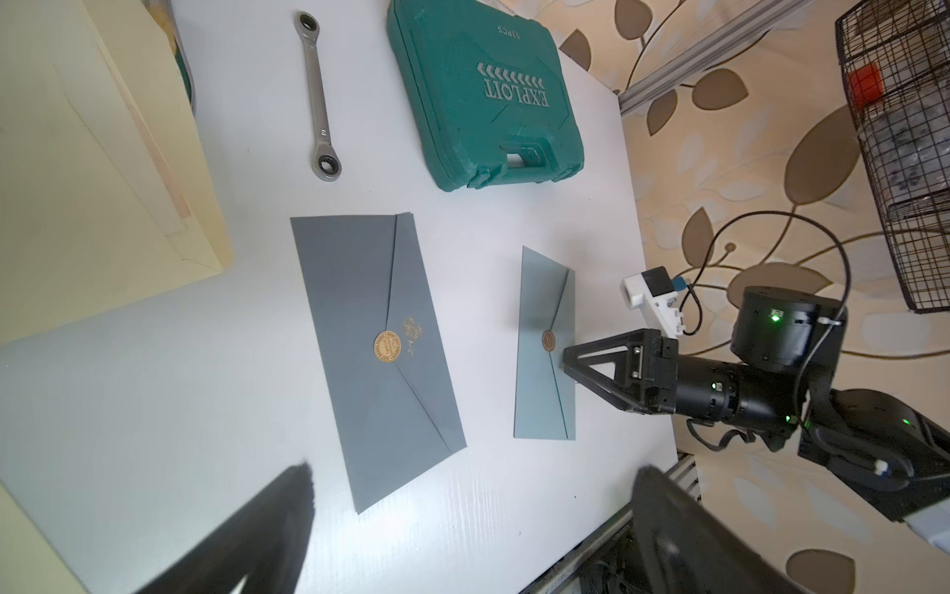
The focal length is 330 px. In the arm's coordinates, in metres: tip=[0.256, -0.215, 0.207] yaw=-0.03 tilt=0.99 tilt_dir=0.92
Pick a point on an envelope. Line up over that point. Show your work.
Envelope: pixel (361, 256)
Spot straight below the gripper: (292, 432)
Error right in the image ≈ 0.035 m
Error up in the image ≈ 0.132 m
Image right, in the arm's axes = (cos(yaw), sin(yaw)) = (cos(-0.03), sin(-0.03)) = (1.000, -0.030)
Image up, in the arm's axes = (-sin(yaw), cos(yaw)) = (0.030, 1.000)
Move = error right · image right + error up · image up = 0.035 · (1.000, -0.030) + 0.132 · (0.030, 1.000) = (0.039, 0.131) m
New position = tip + move = (0.256, -0.215) + (0.039, 0.131) = (0.295, -0.084) m
Distance to move = √(0.039² + 0.131²) = 0.137 m
Lined up to begin with (within 0.02 m)? 0.137 ≥ 0.02, so no
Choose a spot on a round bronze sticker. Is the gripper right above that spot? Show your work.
Round bronze sticker: pixel (549, 341)
Spot straight below the gripper: (292, 432)
Error right in the image ≈ 0.288 m
Error up in the image ≈ 0.087 m
Image right, in the arm's axes = (cos(yaw), sin(yaw)) = (cos(-0.03), sin(-0.03)) = (1.000, -0.030)
Image up, in the arm's axes = (-sin(yaw), cos(yaw)) = (0.030, 1.000)
Move = error right · image right + error up · image up = 0.288 · (1.000, -0.030) + 0.087 · (0.030, 1.000) = (0.291, 0.078) m
New position = tip + move = (0.256, -0.215) + (0.291, 0.078) = (0.547, -0.137) m
Distance to move = √(0.291² + 0.078²) = 0.301 m
Lined up (within 0.02 m)? 0.301 ≥ 0.02, so no
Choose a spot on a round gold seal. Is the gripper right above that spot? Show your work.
Round gold seal: pixel (387, 345)
Spot straight below the gripper: (292, 432)
Error right in the image ≈ 0.065 m
Error up in the image ≈ 0.063 m
Image right, in the arm's axes = (cos(yaw), sin(yaw)) = (cos(-0.03), sin(-0.03)) = (1.000, -0.030)
Image up, in the arm's axes = (-sin(yaw), cos(yaw)) = (0.030, 1.000)
Move = error right · image right + error up · image up = 0.065 · (1.000, -0.030) + 0.063 · (0.030, 1.000) = (0.067, 0.061) m
New position = tip + move = (0.256, -0.215) + (0.067, 0.061) = (0.323, -0.154) m
Distance to move = √(0.067² + 0.061²) = 0.091 m
Lined up (within 0.02 m)? 0.091 ≥ 0.02, so no
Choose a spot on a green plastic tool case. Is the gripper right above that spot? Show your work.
Green plastic tool case: pixel (480, 65)
Spot straight below the gripper: (292, 432)
Error right in the image ≈ 0.117 m
Error up in the image ≈ 0.338 m
Image right, in the arm's axes = (cos(yaw), sin(yaw)) = (cos(-0.03), sin(-0.03)) = (1.000, -0.030)
Image up, in the arm's axes = (-sin(yaw), cos(yaw)) = (0.030, 1.000)
Move = error right · image right + error up · image up = 0.117 · (1.000, -0.030) + 0.338 · (0.030, 1.000) = (0.127, 0.334) m
New position = tip + move = (0.256, -0.215) + (0.127, 0.334) = (0.383, 0.119) m
Distance to move = √(0.127² + 0.334²) = 0.357 m
Lined up (within 0.02 m)? 0.357 ≥ 0.02, so no
